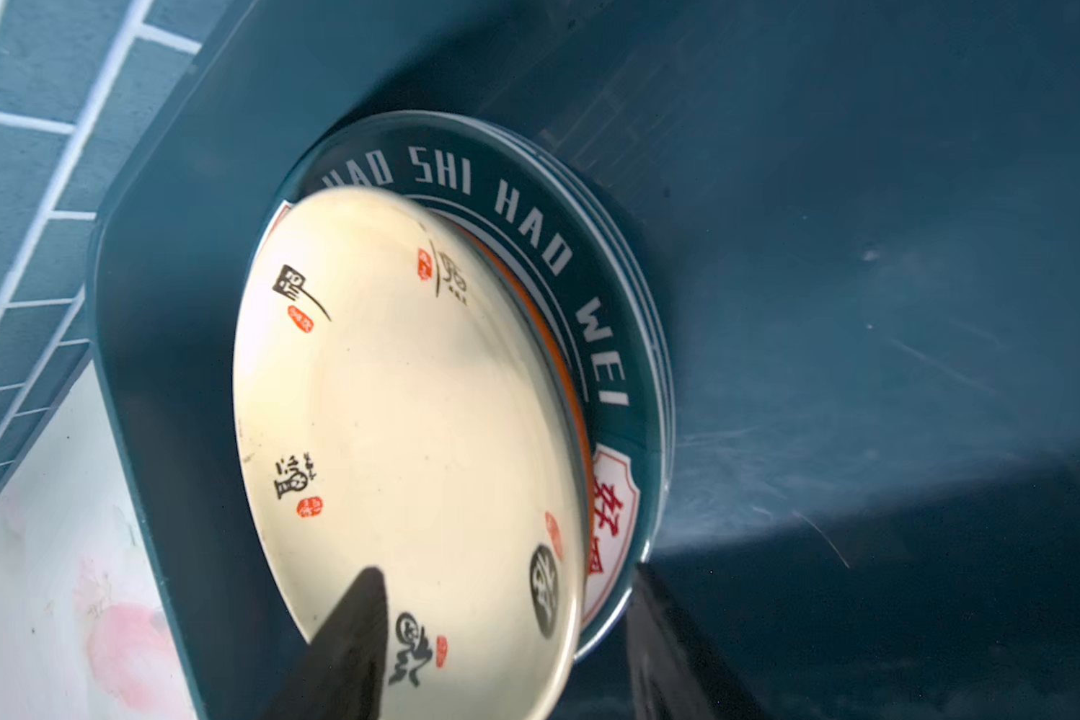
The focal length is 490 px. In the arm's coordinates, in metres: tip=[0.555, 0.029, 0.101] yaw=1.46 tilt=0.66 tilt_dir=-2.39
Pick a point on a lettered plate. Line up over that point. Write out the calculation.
Lettered plate: pixel (590, 302)
Spot straight below the gripper: (544, 526)
Error right in the image: about 0.002 m
Error up in the image: about 0.049 m
Image right, in the arm's axes = (cos(yaw), sin(yaw)) = (cos(1.46), sin(1.46)) = (0.111, 0.994)
Image up, in the arm's axes = (-sin(yaw), cos(yaw)) = (-0.994, 0.111)
Move = error right * image right + error up * image up = 0.002 * (0.111, 0.994) + 0.049 * (-0.994, 0.111) = (-0.048, 0.007) m
Target = tip + move = (0.555, 0.029) + (-0.048, 0.007) = (0.507, 0.036) m
Length of the move = sqrt((-0.048)^2 + 0.007^2) = 0.049 m
Lined up already (within 0.02 m)? 0.049 >= 0.02, so no
